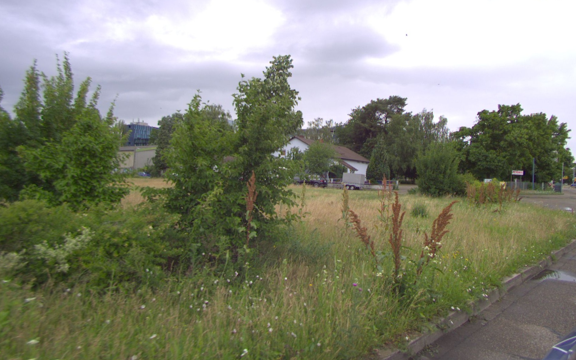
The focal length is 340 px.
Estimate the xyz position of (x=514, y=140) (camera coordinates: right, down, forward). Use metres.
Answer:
(23.84, -3.96, 35.15)

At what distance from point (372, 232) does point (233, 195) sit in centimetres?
344

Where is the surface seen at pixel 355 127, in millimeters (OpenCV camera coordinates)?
(15578, -11750, 78128)

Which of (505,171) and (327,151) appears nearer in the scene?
(505,171)

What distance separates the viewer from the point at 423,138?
7673 cm

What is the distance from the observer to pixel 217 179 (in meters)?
5.02

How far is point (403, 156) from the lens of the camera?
69504mm

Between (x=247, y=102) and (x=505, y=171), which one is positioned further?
(x=505, y=171)

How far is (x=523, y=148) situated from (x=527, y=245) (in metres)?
38.4

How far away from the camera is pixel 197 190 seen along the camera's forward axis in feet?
16.8

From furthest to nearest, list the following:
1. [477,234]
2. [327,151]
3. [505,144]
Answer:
[327,151]
[505,144]
[477,234]

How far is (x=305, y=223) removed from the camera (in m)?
6.70

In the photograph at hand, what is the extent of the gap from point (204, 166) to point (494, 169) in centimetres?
4075

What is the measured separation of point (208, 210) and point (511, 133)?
40634mm

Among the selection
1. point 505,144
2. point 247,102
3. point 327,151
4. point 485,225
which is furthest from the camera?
point 327,151

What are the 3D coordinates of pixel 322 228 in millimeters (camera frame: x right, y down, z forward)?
(686, 913, 6626)

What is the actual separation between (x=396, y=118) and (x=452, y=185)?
5312 cm

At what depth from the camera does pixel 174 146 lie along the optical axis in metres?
5.15

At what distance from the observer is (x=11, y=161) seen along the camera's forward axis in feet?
17.4

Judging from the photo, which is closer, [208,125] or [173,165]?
[208,125]

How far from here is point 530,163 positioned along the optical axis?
40.8m

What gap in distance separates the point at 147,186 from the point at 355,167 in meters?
60.4

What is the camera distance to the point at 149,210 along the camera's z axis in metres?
4.29
